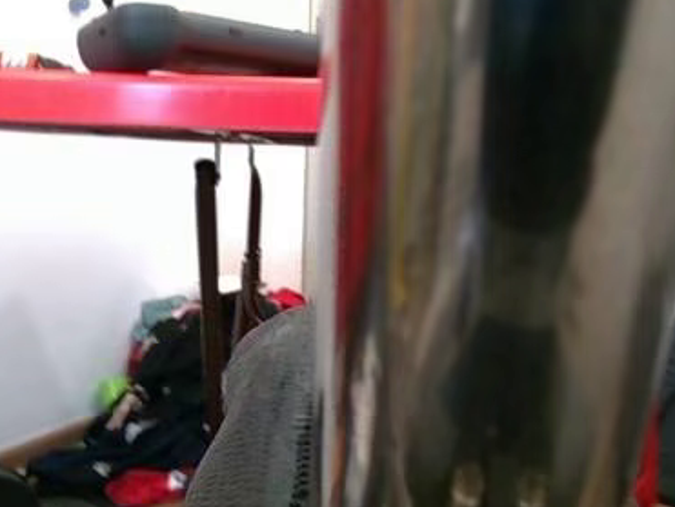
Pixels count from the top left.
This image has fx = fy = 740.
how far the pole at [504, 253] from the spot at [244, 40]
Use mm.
About 460 mm
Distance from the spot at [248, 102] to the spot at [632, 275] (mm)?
About 413 mm
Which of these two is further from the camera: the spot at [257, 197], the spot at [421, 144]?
The spot at [257, 197]
